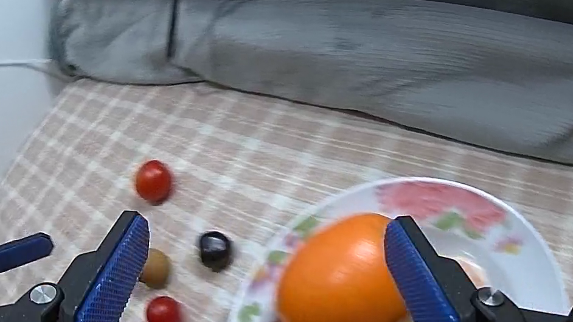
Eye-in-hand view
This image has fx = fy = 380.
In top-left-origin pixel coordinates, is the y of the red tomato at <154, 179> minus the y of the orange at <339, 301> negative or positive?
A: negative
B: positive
A
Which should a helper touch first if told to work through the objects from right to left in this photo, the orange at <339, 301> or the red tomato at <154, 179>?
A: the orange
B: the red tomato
A
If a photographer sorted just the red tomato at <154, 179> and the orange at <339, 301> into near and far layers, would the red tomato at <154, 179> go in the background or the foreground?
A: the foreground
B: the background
B
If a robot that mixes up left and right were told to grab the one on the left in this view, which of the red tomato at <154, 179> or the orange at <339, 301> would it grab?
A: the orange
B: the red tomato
A
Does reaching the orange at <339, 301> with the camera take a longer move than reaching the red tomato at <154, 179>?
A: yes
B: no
B
